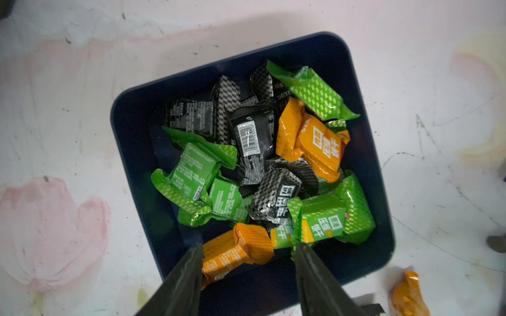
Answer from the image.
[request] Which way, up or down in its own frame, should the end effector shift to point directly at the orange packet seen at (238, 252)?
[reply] down
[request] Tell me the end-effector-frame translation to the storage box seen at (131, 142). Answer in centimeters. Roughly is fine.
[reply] left 9, then up 3, then forward 7
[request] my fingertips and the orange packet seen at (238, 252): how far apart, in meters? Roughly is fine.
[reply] 0.07
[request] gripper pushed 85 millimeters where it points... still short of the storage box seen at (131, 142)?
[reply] no
